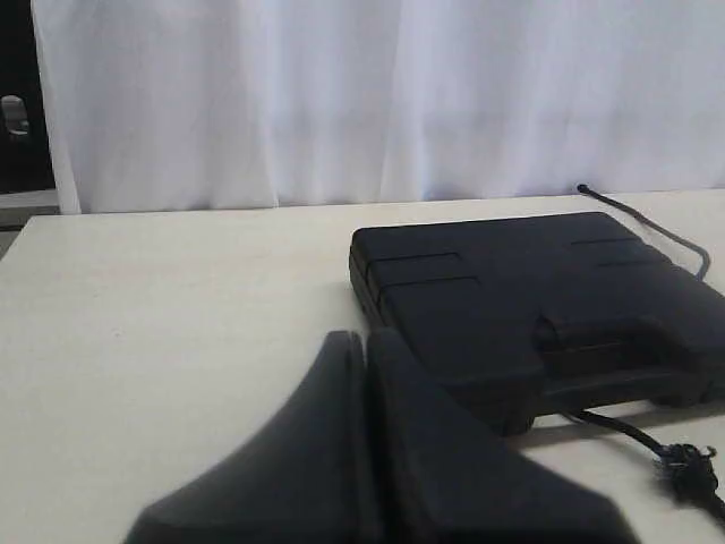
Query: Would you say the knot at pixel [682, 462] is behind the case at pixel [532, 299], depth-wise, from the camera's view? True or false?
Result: False.
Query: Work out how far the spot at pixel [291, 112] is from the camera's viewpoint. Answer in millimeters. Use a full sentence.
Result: The spot at pixel [291, 112] has a depth from the camera of 632 mm.
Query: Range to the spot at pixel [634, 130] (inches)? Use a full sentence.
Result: The distance from the camera to the spot at pixel [634, 130] is 29.6 in.
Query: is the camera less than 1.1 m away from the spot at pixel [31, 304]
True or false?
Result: True.
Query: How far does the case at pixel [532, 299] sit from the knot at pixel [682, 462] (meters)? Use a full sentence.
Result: The vector from the knot at pixel [682, 462] to the case at pixel [532, 299] has a length of 0.136 m.
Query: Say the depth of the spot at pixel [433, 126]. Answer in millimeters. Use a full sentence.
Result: Relative to the camera, the spot at pixel [433, 126] sits at a depth of 678 mm.
